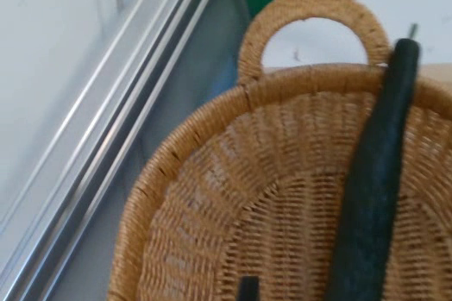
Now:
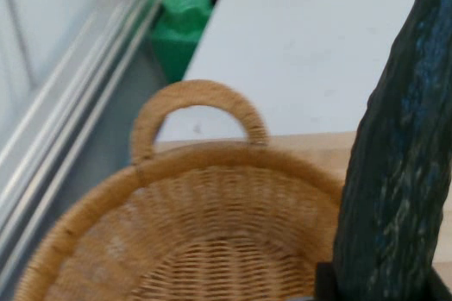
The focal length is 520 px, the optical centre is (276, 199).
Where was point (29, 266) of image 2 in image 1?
[136, 187]
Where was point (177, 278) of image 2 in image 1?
[280, 213]
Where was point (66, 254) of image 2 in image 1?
[171, 178]
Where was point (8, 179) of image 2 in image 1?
[98, 105]
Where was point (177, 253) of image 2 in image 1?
[279, 186]
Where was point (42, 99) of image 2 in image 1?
[130, 24]
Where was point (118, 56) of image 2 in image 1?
out of view
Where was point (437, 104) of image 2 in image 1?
out of view
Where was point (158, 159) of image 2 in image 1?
[266, 80]
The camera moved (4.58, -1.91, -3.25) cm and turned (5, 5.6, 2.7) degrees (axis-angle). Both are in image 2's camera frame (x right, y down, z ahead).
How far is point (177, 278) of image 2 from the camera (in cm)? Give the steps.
Same point in image 1: (280, 213)
Lens distortion: small
Without the rotation = (280, 213) rotated by (-5, -5.6, -2.7) degrees = (231, 260)
Shift in x = 231 - 177 = 54 px
Pixels from centre = 231 - 276 = -45 px
Depth = (focal length × move right - pixels from centre × move ahead) / shift = (520 × 4.58 - (-45) × (-3.25)) / 54 = (2381.6 - 146.25) / 54 = 2235.35 / 54 = 41.4 cm
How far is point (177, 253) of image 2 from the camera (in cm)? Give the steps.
Same point in image 1: (279, 186)
Lens distortion: small
Without the rotation = (279, 186) rotated by (-5, -5.6, -2.7) degrees = (228, 233)
Shift in x = 228 - 177 = 51 px
Pixels from centre = 228 - 276 = -48 px
Depth = (focal length × move right - pixels from centre × move ahead) / shift = (520 × 4.58 - (-48) × (-3.25)) / 51 = (2381.6 - 156) / 51 = 2225.6 / 51 = 43.6 cm
